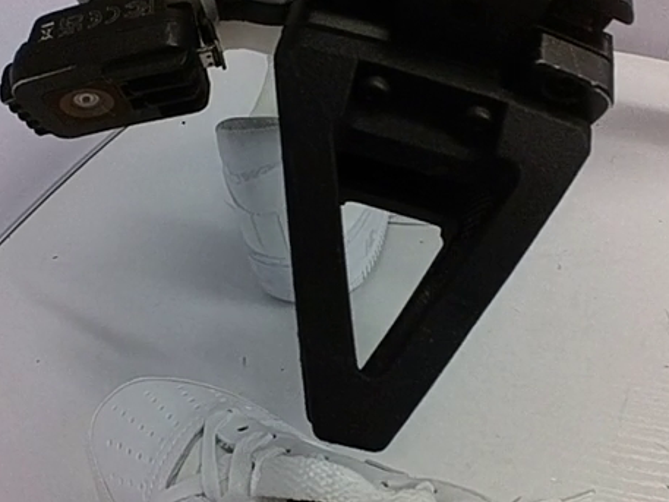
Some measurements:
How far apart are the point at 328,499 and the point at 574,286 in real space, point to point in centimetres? 23.6
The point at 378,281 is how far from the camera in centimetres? 30.3
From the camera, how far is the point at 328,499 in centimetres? 8.5
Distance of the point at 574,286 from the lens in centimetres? 27.1
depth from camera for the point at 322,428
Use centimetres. 9.3
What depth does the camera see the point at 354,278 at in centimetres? 29.3
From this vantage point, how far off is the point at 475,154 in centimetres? 9.5
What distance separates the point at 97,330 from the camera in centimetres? 31.7
